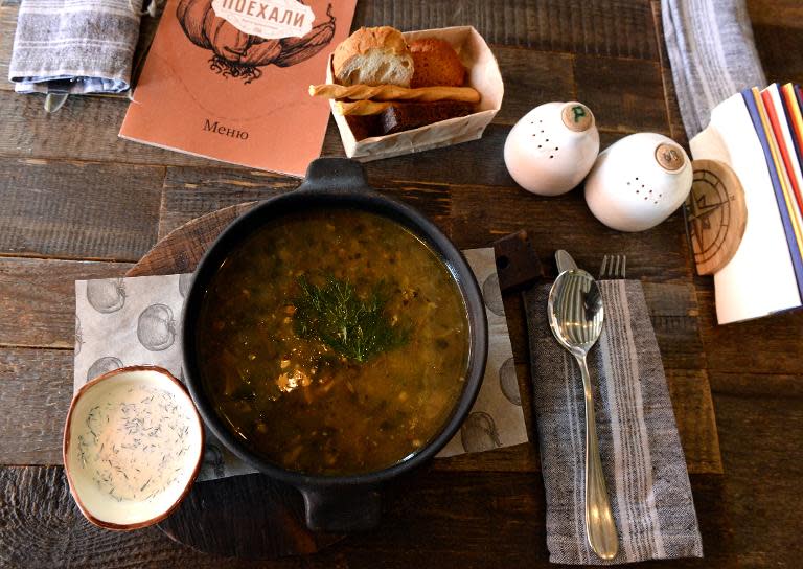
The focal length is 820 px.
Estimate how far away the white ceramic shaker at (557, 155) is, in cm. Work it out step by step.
Edges: (503, 149), (600, 149)
Real span ≈ 7.0 cm
Span in the image = 600 - 503 = 97 px
Distance from the camera = focal length × real span / span in the image = 820 × 7.0 / 97 = 59.2 cm
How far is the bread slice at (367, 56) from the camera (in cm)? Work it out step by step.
Edges: (331, 60), (413, 60)
Real span ≈ 5.9 cm
Span in the image = 413 - 331 = 82 px
Distance from the camera = focal length × real span / span in the image = 820 × 5.9 / 82 = 59.0 cm
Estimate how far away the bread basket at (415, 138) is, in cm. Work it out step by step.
Edges: (330, 109), (501, 74)
Real span ≈ 13.3 cm
Span in the image = √((501 - 330)² + (109 - 74)²) = 175 px
Distance from the camera = focal length × real span / span in the image = 820 × 13.3 / 175 = 62.3 cm
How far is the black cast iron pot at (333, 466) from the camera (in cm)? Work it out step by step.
Edges: (220, 234), (443, 446)
Real span ≈ 19.2 cm
Span in the image = √((443 - 220)² + (446 - 234)²) = 308 px
Distance from the camera = focal length × real span / span in the image = 820 × 19.2 / 308 = 51.1 cm
